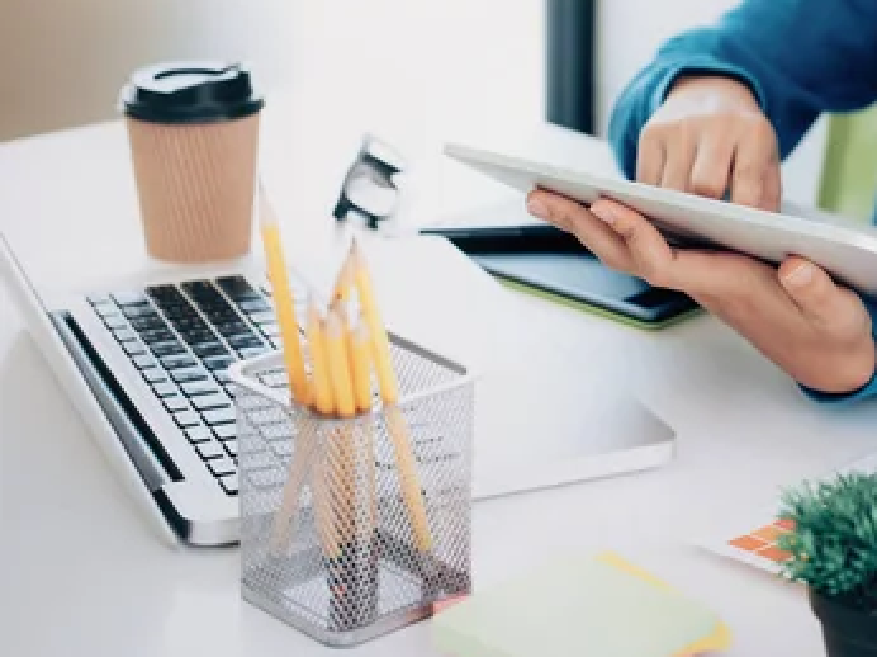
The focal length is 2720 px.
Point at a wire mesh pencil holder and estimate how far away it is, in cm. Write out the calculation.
Position in the image: (356, 500)
Edges: (323, 643), (391, 338)
Size in the image = √((391 - 323)² + (643 - 338)²) = 312 px
Actual size ≈ 12.0 cm
Distance = focal length × actual size / size in the image = 2720 × 12.0 / 312 = 104.6 cm
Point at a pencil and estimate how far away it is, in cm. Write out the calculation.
Position in the image: (391, 402)
Edges: (356, 242), (427, 551)
Size in the image = √((427 - 356)² + (551 - 242)²) = 317 px
Actual size ≈ 12.2 cm
Distance = focal length × actual size / size in the image = 2720 × 12.2 / 317 = 104.7 cm
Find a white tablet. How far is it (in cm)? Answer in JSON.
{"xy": [769, 237], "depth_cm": 117.8}
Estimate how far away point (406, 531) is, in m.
1.060
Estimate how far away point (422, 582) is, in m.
1.065
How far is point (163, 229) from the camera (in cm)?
141.7
